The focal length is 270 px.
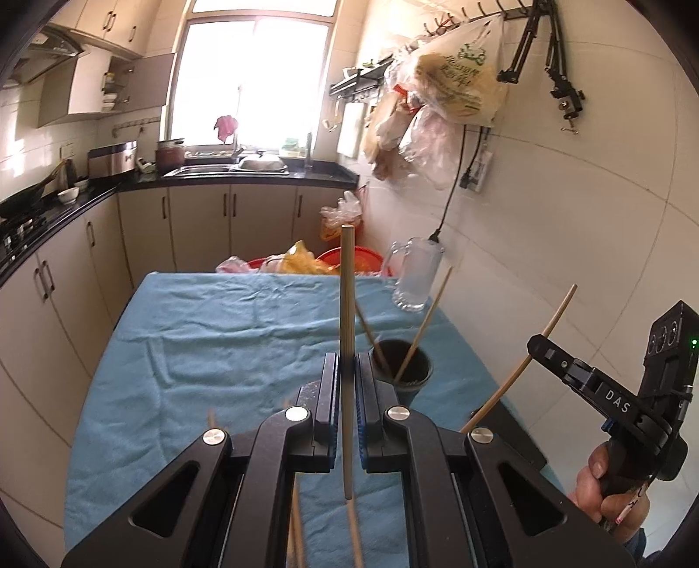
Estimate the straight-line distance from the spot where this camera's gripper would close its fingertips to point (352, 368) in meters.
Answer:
0.01

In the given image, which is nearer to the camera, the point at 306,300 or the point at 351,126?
the point at 306,300

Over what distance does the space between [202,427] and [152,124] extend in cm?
206.1

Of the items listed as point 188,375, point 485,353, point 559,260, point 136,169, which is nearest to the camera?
point 188,375

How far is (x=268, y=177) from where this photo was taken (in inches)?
51.45

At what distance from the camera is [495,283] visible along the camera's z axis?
0.59 meters

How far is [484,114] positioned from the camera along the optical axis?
0.47m

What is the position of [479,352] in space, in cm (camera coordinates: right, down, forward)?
(34.6, 16.1, 63.1)

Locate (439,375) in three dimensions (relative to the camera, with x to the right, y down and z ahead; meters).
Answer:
(0.162, 0.150, 0.439)

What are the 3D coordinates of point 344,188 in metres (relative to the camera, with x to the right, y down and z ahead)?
(-0.015, -0.581, 1.454)

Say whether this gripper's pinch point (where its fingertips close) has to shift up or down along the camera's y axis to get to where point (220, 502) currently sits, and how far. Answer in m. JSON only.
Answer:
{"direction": "down", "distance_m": 0.019}

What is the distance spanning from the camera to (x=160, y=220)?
1.22m

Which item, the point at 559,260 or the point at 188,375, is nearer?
the point at 188,375

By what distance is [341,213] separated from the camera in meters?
1.29

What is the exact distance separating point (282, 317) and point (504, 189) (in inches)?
22.93

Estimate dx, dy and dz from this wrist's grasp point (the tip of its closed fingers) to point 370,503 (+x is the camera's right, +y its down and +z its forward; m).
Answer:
(0.027, 0.212, 0.108)

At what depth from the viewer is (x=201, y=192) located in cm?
122.9

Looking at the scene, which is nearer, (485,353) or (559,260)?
(559,260)

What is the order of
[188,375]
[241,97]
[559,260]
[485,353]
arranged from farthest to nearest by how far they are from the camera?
[241,97] > [485,353] > [559,260] > [188,375]

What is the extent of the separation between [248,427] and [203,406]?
71 millimetres

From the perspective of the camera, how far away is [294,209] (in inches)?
56.73

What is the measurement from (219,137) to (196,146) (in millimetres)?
361

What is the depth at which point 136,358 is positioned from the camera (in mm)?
326

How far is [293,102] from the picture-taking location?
1578 mm

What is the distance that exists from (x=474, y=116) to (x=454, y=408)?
0.63m

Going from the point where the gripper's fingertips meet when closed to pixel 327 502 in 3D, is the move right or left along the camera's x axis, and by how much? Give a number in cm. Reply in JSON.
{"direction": "left", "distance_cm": 2.3}

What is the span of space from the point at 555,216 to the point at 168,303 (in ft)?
2.64
